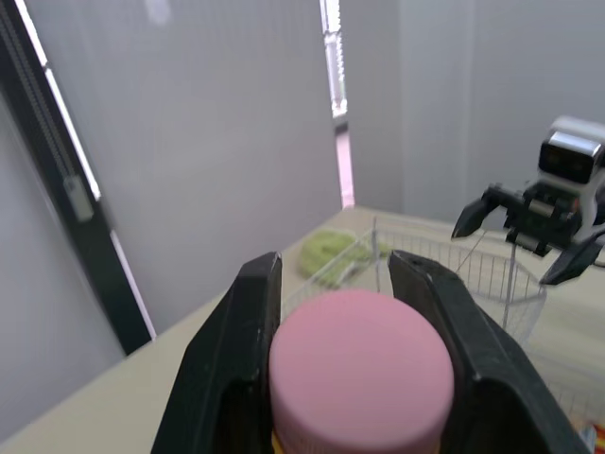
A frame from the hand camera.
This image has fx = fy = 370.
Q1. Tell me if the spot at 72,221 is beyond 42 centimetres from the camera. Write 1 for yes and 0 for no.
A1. 1

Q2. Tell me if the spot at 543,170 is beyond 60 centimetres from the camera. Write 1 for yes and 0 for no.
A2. 0

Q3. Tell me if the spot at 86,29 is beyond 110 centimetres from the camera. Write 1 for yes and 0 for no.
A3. 0

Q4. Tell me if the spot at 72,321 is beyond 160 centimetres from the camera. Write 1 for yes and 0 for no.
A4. 0

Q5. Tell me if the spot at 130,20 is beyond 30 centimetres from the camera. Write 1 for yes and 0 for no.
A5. 1

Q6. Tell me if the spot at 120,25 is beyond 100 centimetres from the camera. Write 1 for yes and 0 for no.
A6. 0

